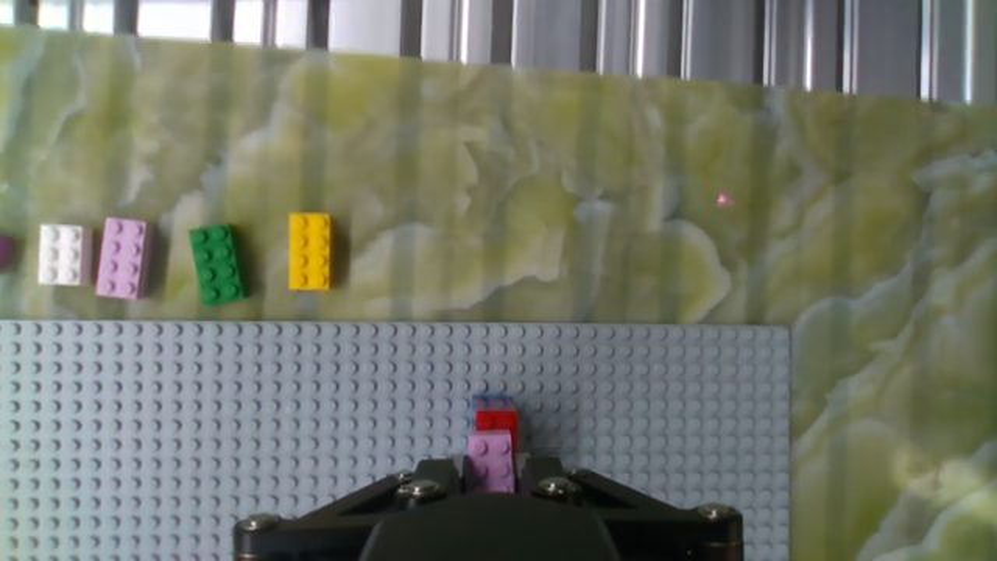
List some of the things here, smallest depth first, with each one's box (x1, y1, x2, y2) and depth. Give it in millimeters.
1. red lego brick: [475, 410, 519, 453], 266 mm
2. white lego brick: [39, 224, 93, 287], 284 mm
3. green lego brick: [190, 224, 245, 305], 288 mm
4. gray lego baseplate: [0, 321, 790, 559], 292 mm
5. yellow lego brick: [290, 213, 333, 290], 293 mm

